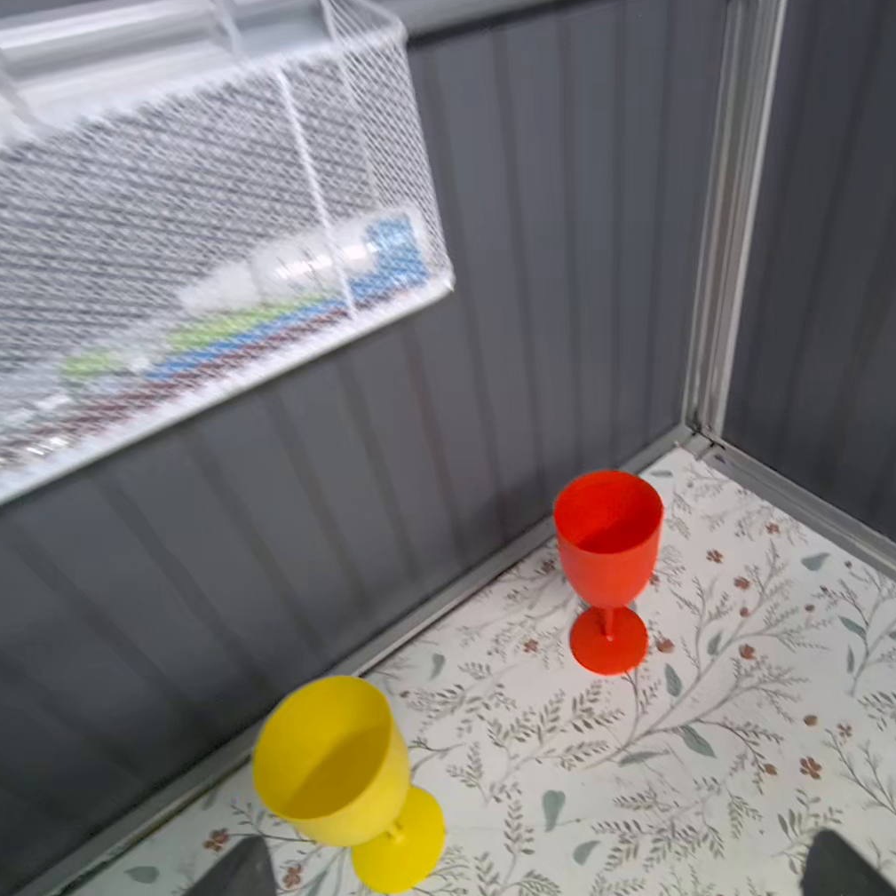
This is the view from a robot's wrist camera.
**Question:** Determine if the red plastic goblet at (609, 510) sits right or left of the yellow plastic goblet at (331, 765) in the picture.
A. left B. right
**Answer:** B

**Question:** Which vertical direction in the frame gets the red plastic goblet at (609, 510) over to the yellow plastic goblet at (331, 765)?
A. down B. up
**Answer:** A

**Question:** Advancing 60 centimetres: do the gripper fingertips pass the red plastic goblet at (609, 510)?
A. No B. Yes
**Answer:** B

